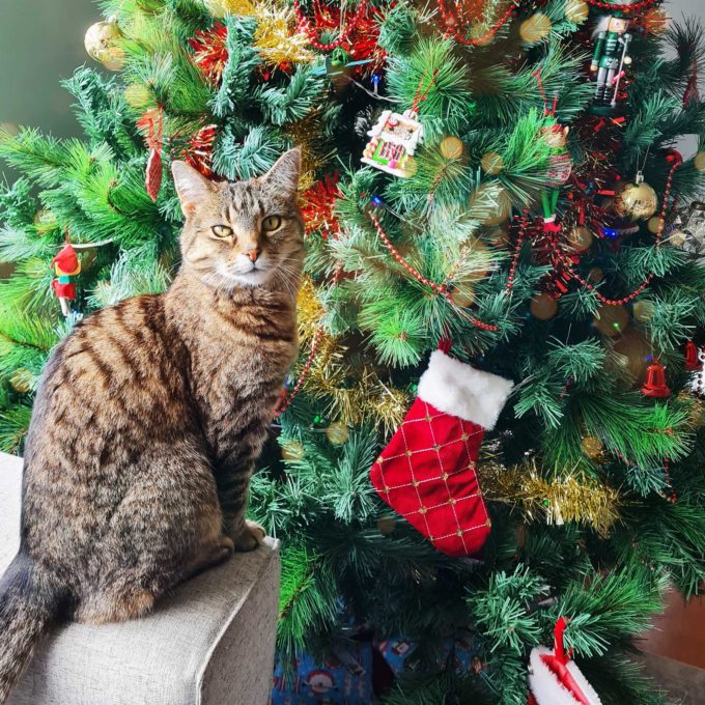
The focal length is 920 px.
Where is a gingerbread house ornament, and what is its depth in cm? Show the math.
Position in the image: (393, 142)
Endpoints: (382, 169), (409, 110)
Apparent span = √((409 − 382)² + (169 − 110)²) = 65 px
True span ≈ 7.5 cm
Distance from the camera = focal length × true span / apparent span = 920 × 7.5 / 65 = 106.2 cm
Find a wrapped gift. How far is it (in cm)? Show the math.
Position in the image: (449, 650)
Endpoints: (379, 652), (477, 650)
Apparent span = √((477 − 379)² + (652 − 650)²) = 98 px
True span ≈ 14.4 cm
Distance from the camera = focal length × true span / apparent span = 920 × 14.4 / 98 = 135.2 cm
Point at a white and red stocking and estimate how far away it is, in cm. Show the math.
Position in the image: (443, 454)
Endpoints: (432, 543), (457, 361)
Apparent span = √((457 − 432)² + (543 − 361)²) = 184 px
True span ≈ 24.0 cm
Distance from the camera = focal length × true span / apparent span = 920 × 24.0 / 184 = 120.0 cm
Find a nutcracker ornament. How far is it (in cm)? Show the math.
Position in the image: (610, 60)
Endpoints: (602, 114), (616, 10)
Apparent span = √((616 − 602)² + (114 − 10)²) = 105 px
True span ≈ 12.7 cm
Distance from the camera = focal length × true span / apparent span = 920 × 12.7 / 105 = 111.3 cm
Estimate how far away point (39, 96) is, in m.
1.61
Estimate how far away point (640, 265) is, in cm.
120.8
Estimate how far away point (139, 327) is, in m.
1.05
